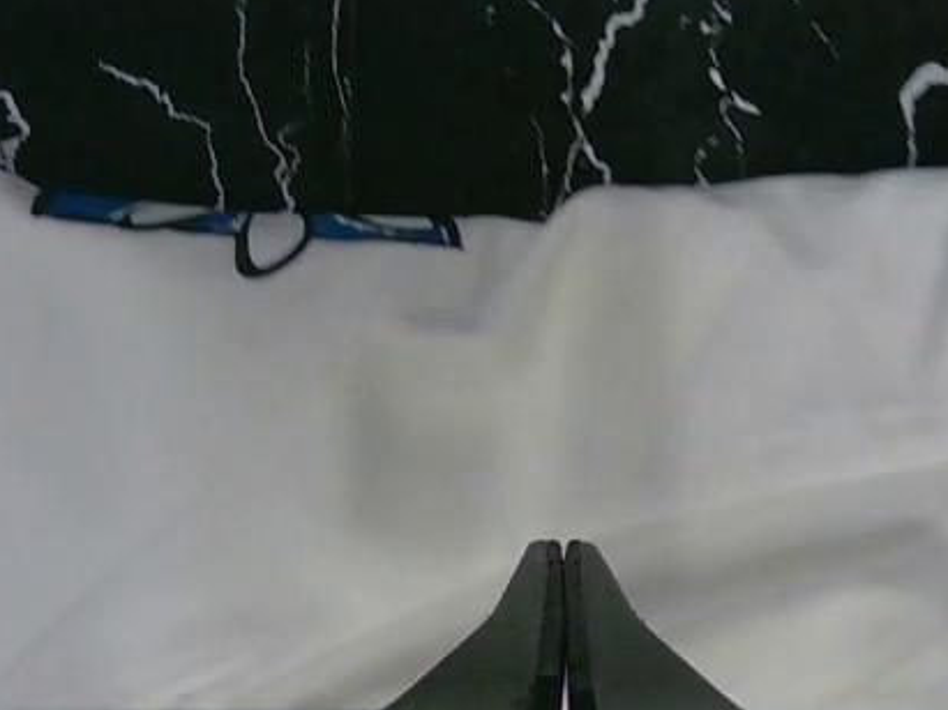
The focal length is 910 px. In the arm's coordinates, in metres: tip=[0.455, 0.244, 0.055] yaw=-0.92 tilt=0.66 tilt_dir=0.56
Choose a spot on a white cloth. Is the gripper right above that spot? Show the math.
White cloth: at (916, 446)
Where the gripper would land: (556, 519)
Offset right in the picture ~ 0.068 m
Offset up in the picture ~ 0.014 m
Picture right, in the arm's axes = (cos(yaw), sin(yaw)) = (cos(-0.92), sin(-0.92)) = (0.606, -0.796)
Picture up, in the arm's axes = (-sin(yaw), cos(yaw)) = (0.796, 0.606)
Move = offset right * picture right + offset up * picture up = 0.068 * (0.606, -0.796) + 0.014 * (0.796, 0.606) = (0.052, -0.046) m
New position = tip + move = (0.455, 0.244) + (0.052, -0.046) = (0.507, 0.198) m
Distance to move = sqrt(0.052**2 + (-0.046)**2) = 0.069 m
Lined up (within 0.02 m)? 0.069 >= 0.02, so no
